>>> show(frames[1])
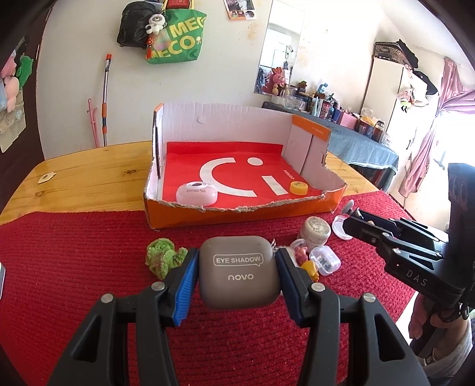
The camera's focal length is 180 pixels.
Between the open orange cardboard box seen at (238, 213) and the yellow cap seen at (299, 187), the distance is thirteen centimetres.
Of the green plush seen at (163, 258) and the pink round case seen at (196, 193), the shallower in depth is the green plush.
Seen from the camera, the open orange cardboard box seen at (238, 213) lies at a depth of nineteen centimetres.
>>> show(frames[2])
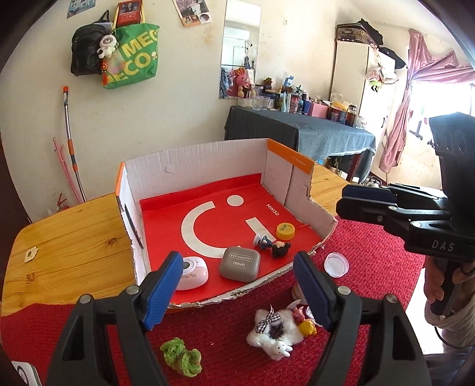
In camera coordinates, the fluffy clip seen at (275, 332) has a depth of sixteen centimetres.
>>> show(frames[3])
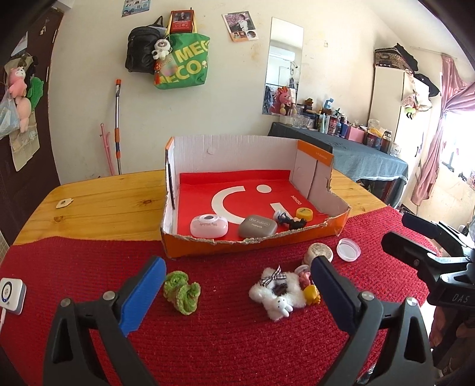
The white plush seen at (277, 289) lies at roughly eighteen centimetres from the camera.
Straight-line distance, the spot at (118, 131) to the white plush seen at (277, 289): one hundred twenty-nine centimetres.
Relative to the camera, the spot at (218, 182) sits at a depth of thirty-nine centimetres.
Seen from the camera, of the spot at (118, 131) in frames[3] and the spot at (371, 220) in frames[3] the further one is the spot at (118, 131) in frames[3].
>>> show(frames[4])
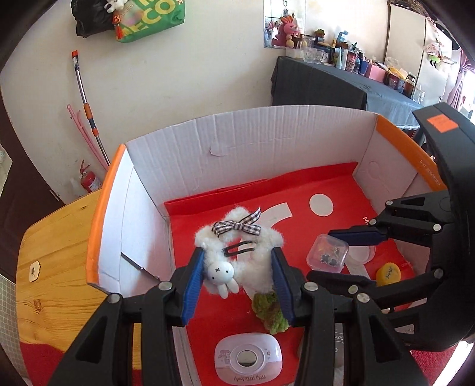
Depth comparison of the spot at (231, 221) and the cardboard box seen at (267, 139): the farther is the cardboard box seen at (267, 139).
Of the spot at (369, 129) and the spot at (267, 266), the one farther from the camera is the spot at (369, 129).
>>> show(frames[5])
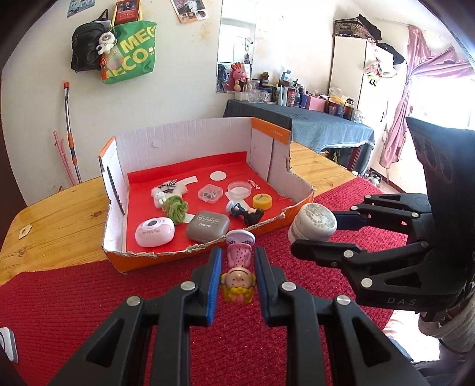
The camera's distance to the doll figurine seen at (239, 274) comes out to ten centimetres.
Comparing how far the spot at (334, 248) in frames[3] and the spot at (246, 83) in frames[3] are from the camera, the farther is the spot at (246, 83) in frames[3].
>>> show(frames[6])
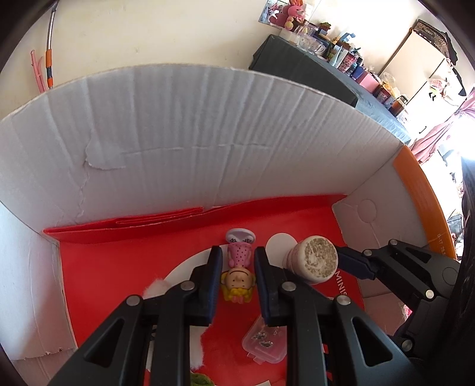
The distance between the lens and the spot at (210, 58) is seventy-five centimetres.
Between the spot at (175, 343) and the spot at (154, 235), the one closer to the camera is the spot at (175, 343).
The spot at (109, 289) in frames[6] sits nine centimetres from the camera.
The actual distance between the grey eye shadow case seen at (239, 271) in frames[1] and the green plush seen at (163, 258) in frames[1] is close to seven centimetres.
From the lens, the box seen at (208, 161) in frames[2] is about thirty-three centimetres away.
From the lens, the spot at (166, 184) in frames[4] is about sixteen centimetres away.
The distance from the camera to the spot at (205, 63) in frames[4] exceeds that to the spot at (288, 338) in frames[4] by sixty-five centimetres.
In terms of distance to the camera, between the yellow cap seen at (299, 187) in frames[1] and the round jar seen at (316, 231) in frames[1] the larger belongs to the yellow cap.
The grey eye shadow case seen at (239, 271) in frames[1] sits ten centimetres from the camera.
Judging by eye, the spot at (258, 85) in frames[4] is ninety-nine centimetres from the camera.
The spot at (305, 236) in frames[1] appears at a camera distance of nineteen centimetres.
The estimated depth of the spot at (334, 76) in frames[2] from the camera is one hundred thirty-eight centimetres.
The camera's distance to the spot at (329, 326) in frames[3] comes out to fifteen centimetres.
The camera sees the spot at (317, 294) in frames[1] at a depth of seven centimetres.
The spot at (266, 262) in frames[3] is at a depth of twenty-two centimetres.
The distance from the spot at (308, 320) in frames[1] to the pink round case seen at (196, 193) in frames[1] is eighteen centimetres.
